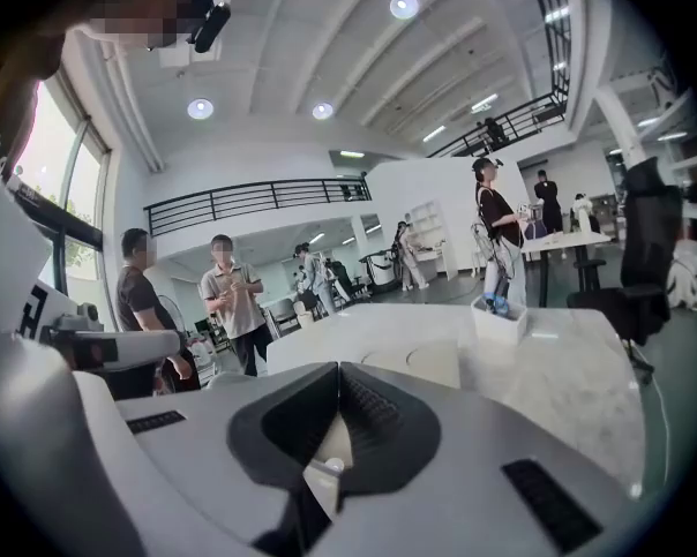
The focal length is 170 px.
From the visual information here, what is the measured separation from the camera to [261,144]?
3.79 meters

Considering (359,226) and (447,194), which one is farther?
(359,226)

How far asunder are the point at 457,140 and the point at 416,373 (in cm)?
618.4

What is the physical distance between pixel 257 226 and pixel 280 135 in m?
3.08

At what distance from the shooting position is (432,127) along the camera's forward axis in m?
5.49

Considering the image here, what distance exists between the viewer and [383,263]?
4403mm

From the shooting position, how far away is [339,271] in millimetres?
4048

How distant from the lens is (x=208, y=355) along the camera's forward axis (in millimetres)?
2676

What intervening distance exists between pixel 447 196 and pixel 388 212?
5.928ft

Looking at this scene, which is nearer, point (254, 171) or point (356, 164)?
point (254, 171)

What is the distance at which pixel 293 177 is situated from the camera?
4.29 metres

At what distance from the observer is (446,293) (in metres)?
2.92

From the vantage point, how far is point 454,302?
96.33 inches

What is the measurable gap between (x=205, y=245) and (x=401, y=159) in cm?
803.8

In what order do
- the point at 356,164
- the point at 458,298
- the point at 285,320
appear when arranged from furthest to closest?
the point at 356,164 → the point at 285,320 → the point at 458,298

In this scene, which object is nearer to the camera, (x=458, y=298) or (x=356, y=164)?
(x=458, y=298)

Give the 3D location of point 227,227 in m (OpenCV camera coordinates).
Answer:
(-2.650, -1.116, 3.268)

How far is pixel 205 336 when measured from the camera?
3.31 m

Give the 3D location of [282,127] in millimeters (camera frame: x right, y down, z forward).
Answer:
(-1983, -4571, 4034)

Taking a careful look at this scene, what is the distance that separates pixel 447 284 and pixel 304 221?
3.67 m

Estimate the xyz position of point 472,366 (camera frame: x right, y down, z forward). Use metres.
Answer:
(0.269, 0.190, 0.309)

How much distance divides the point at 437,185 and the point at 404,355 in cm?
443.5

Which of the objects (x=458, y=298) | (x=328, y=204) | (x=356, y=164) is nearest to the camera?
(x=458, y=298)
